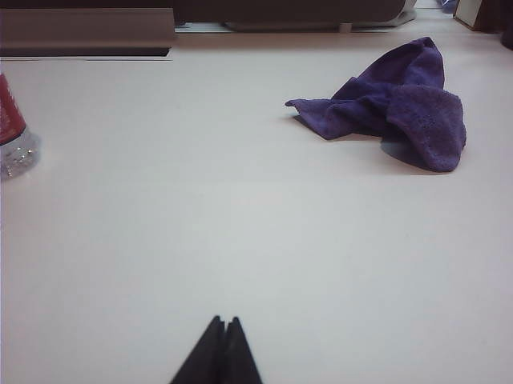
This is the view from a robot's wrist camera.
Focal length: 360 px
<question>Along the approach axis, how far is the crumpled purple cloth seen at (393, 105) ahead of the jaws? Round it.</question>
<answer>Along the gripper's pointing direction, the crumpled purple cloth seen at (393, 105) lies ahead of the fingertips by 11 inches.</answer>
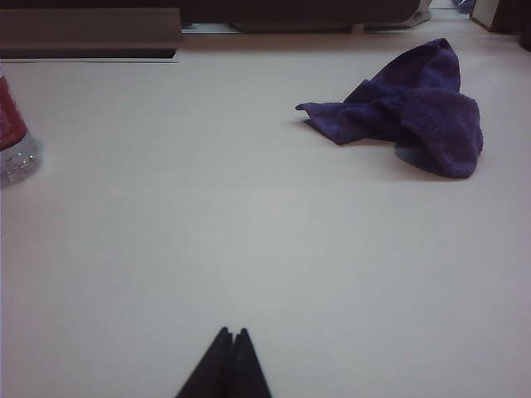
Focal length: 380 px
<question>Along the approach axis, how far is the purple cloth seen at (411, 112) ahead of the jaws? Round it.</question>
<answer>Along the gripper's pointing direction, the purple cloth seen at (411, 112) lies ahead of the fingertips by 11 inches.</answer>
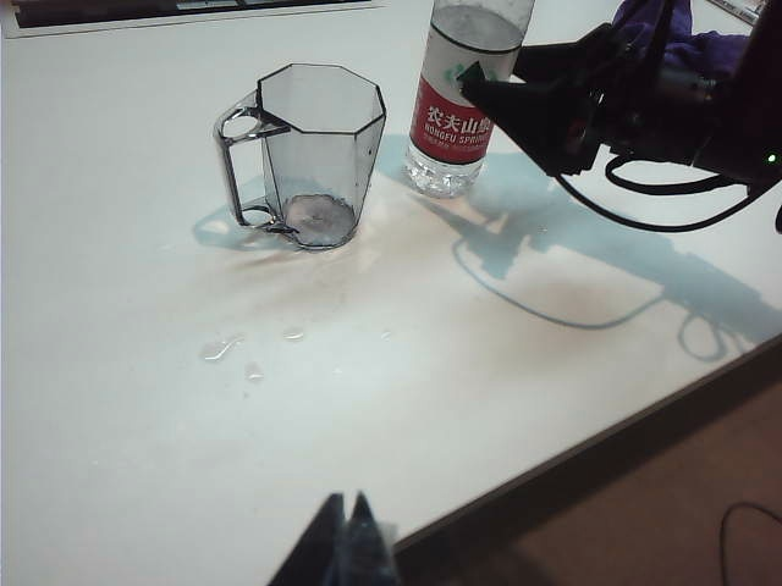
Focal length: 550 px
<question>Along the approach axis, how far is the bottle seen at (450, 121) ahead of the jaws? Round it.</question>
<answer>Along the gripper's pointing direction, the bottle seen at (450, 121) lies ahead of the fingertips by 14 inches.</answer>
